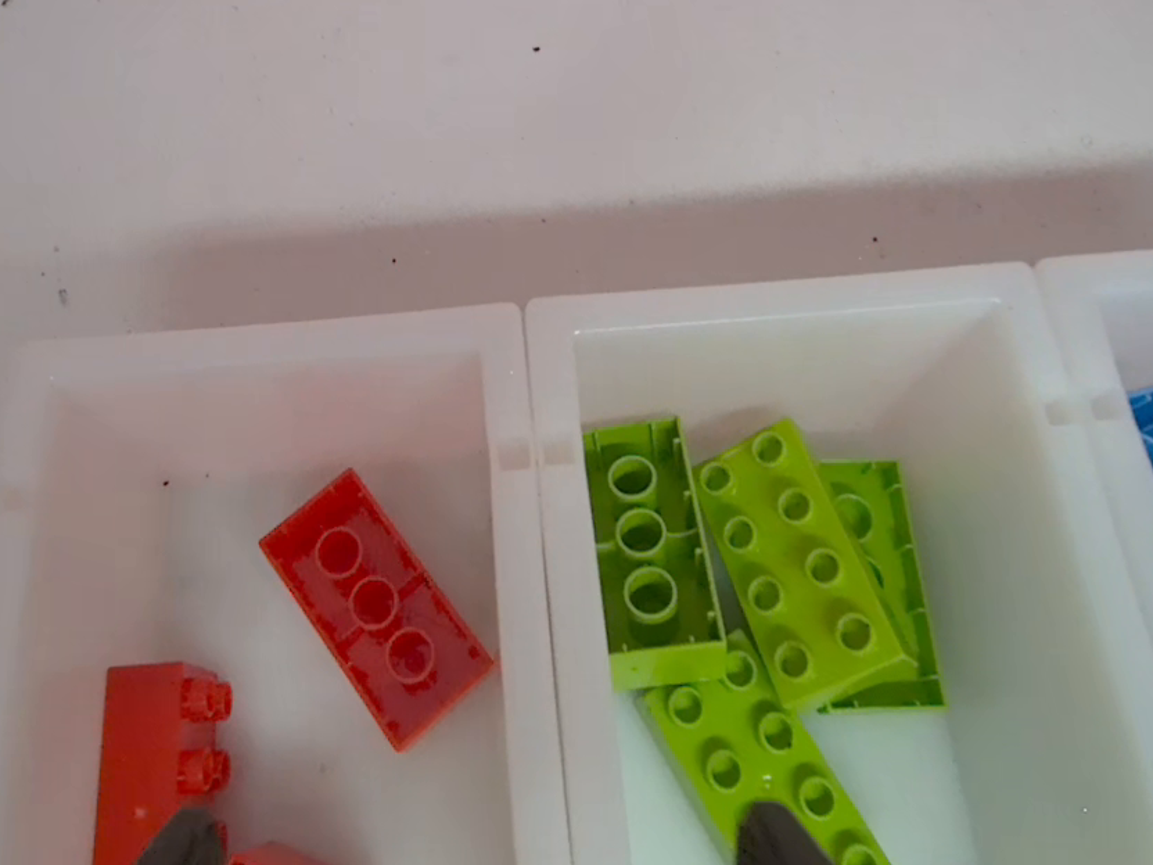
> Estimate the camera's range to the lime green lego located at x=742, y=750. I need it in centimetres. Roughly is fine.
Somewhere near 23cm.
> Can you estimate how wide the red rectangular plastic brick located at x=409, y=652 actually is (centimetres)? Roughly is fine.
Probably around 3cm.
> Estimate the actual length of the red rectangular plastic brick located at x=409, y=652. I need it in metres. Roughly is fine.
Around 0.06m, longest side.
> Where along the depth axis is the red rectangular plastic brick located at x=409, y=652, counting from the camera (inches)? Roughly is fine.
That's 10in.
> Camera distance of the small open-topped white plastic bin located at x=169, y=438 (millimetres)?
251mm from the camera.
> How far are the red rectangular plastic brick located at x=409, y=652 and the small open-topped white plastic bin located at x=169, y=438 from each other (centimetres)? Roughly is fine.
Close to 8cm.
